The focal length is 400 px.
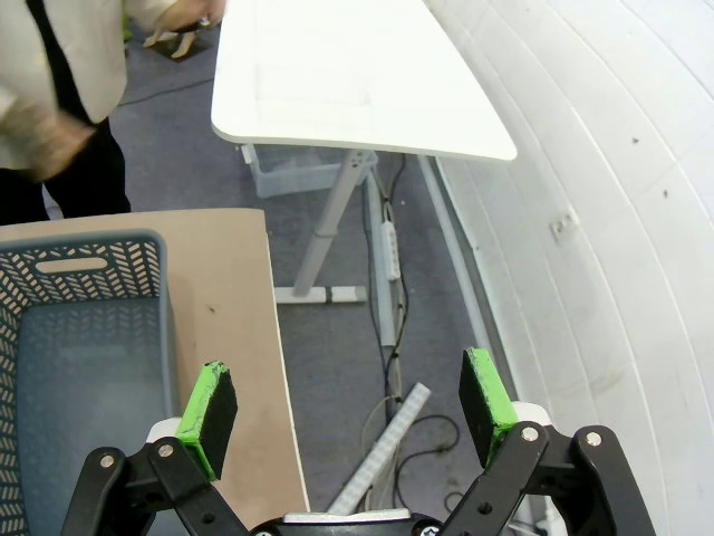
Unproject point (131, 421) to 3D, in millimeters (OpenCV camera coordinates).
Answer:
(-235, 148, 359)

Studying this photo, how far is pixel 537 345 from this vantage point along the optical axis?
137.2 cm

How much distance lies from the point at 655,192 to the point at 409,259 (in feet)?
3.311

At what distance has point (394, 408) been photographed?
54.09 inches

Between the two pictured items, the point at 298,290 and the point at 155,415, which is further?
the point at 298,290

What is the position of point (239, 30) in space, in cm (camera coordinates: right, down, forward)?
(-25.0, -52.3, 72.6)

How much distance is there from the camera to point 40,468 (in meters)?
0.301

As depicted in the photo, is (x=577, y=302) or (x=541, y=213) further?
(x=541, y=213)

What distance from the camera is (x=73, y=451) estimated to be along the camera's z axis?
0.323m

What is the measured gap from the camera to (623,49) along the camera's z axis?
0.891m

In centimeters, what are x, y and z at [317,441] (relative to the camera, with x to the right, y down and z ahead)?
(-13.1, 53.2, 125.5)

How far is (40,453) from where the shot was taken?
1.012ft

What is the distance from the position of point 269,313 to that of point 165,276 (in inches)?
6.36

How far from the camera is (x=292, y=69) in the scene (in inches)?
27.56

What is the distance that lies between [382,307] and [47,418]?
1289 millimetres

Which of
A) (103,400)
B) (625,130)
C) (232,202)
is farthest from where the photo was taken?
(232,202)

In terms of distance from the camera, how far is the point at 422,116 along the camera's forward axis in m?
0.733

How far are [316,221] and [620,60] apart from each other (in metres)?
1.278

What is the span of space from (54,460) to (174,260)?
0.905 feet

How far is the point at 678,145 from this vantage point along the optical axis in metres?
0.789

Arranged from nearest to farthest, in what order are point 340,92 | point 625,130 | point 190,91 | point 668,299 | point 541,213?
point 340,92
point 668,299
point 625,130
point 541,213
point 190,91

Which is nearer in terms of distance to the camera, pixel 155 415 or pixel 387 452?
pixel 155 415

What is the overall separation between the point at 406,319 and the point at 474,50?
1.216m
